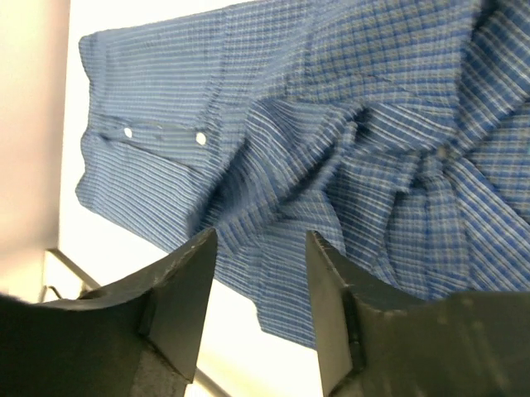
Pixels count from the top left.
the cloth at x=365, y=123 horizontal side vs hand ... right
end effector to the cloth at x=365, y=123 axial ... 4.3 inches
the white button at x=201, y=138 along-axis offset from the fingertips ... 8.2 inches
lateral move to align with the white button at x=201, y=138 ... left by 3.0 inches
